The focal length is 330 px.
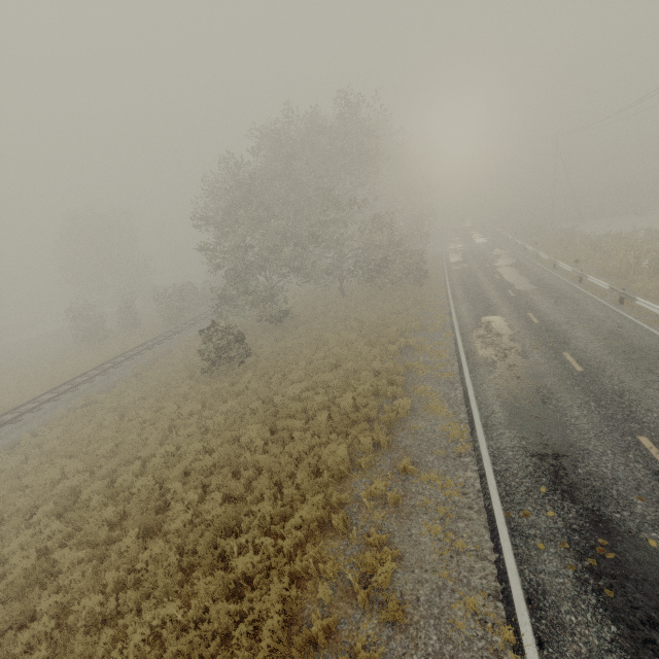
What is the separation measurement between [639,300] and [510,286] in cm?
823

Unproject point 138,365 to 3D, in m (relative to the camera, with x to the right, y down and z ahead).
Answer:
(-12.35, 2.30, 21.31)

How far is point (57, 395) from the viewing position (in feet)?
61.8

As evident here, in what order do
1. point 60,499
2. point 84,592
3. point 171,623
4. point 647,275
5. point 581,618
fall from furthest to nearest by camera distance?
1. point 647,275
2. point 60,499
3. point 84,592
4. point 171,623
5. point 581,618

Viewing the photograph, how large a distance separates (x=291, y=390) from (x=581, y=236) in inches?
1279

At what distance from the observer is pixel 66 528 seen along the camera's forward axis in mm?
9344

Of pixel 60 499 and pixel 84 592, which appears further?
pixel 60 499

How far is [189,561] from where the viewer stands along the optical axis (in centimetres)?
783

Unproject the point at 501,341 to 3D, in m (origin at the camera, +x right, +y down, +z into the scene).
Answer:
(7.79, 0.53, 14.88)

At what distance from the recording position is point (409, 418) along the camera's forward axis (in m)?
11.3

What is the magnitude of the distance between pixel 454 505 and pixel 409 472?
146 centimetres

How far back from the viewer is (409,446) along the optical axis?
995cm

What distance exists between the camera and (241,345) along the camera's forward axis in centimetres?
1914

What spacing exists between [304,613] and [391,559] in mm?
1938

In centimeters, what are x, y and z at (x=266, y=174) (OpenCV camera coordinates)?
(-423, -1036, 2203)

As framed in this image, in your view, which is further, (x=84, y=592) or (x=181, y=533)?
(x=181, y=533)

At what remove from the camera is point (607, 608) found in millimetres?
5195

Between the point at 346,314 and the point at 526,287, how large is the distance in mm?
12045

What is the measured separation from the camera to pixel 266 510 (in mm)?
8320

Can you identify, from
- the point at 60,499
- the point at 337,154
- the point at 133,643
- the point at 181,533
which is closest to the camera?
the point at 133,643

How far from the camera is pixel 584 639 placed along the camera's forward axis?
4914 mm

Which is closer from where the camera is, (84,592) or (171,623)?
(171,623)
